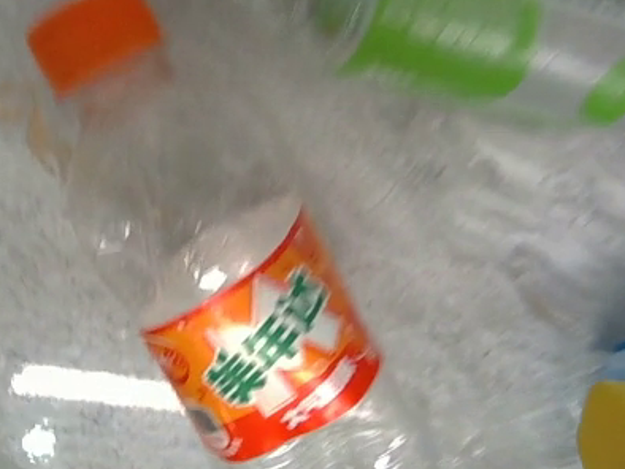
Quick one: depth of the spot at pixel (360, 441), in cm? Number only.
21.9

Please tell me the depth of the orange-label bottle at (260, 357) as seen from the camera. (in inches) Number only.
5.5

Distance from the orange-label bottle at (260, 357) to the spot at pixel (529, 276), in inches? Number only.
4.7

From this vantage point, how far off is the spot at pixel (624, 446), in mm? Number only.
88

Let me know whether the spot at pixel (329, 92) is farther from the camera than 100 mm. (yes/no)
Yes

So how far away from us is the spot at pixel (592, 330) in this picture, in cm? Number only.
23.4

